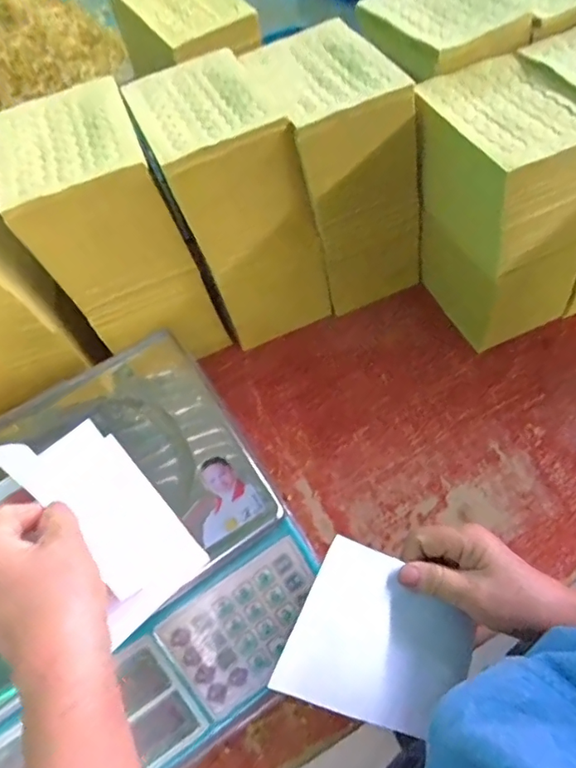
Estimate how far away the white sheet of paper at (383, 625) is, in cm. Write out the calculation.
Endpoints: (302, 606), (465, 679)
Physical span ≈ 13.0 cm
Apparent span = sqrt((465 - 302)^2 + (679 - 606)^2) = 179 px
Focal length ≈ 490 px
Depth = focal length * physical span / apparent span = 490 * 13.0 / 179 = 35.6 cm
